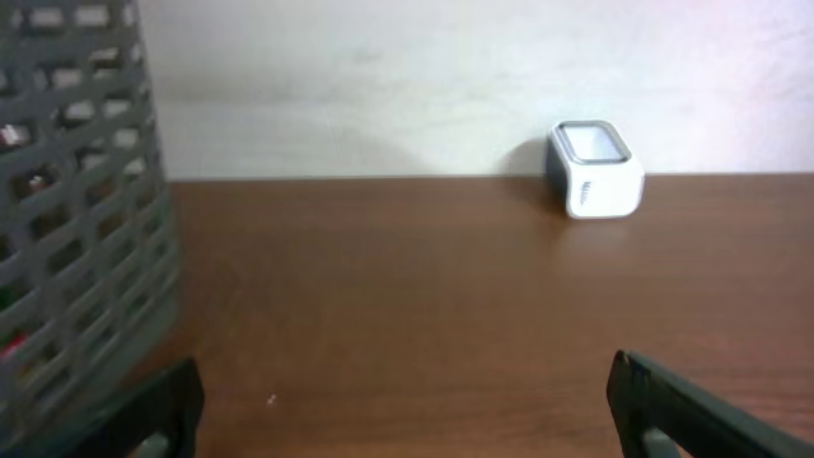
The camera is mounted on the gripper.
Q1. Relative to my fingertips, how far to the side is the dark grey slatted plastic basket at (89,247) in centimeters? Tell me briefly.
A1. Looks like 18.6 centimetres to the left.

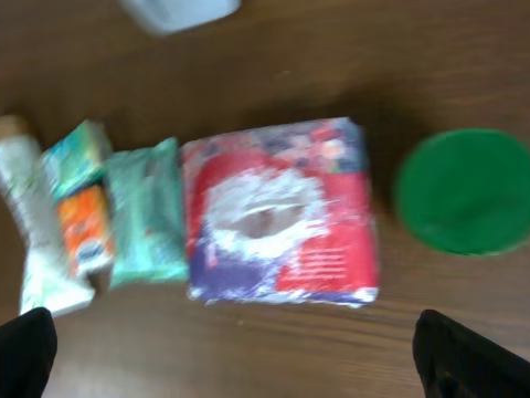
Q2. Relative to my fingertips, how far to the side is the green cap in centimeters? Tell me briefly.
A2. Looks like 12.1 centimetres to the right.

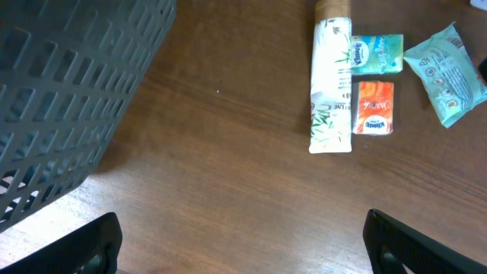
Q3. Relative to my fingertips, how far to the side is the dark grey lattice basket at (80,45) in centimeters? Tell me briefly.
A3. Looks like 13.3 centimetres to the left.

